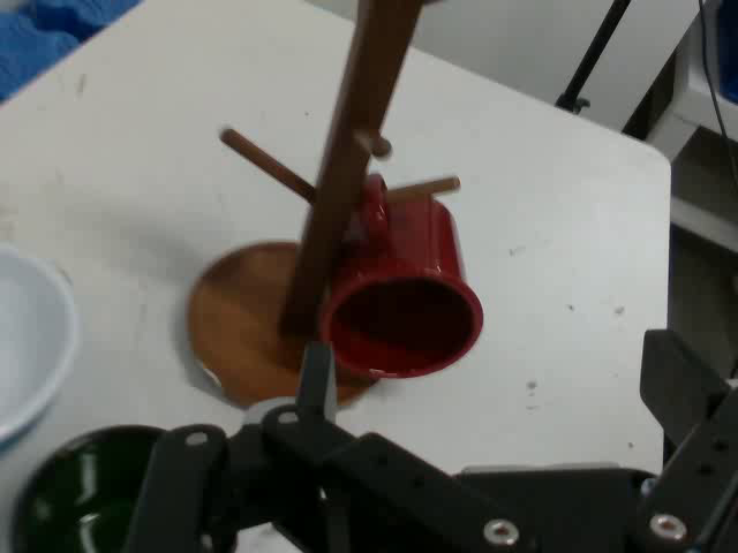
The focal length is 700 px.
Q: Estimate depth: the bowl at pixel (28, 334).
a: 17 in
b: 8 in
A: a
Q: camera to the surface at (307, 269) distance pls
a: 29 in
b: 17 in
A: b
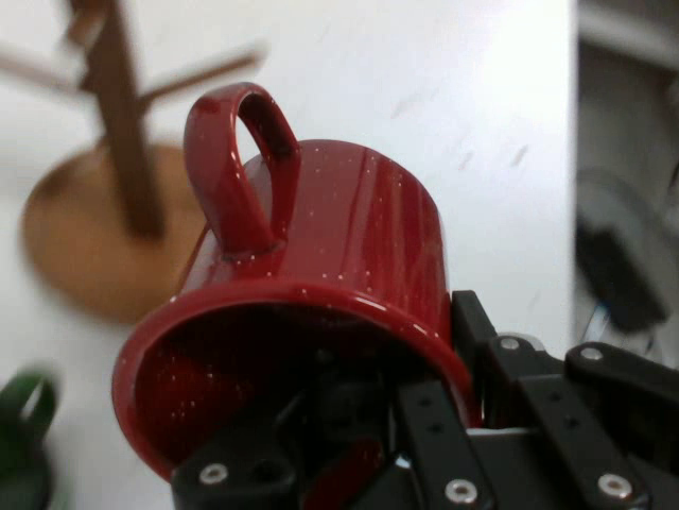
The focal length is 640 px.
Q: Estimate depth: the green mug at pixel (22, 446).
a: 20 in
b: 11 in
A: b
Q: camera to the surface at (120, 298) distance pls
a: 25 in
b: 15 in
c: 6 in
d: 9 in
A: b
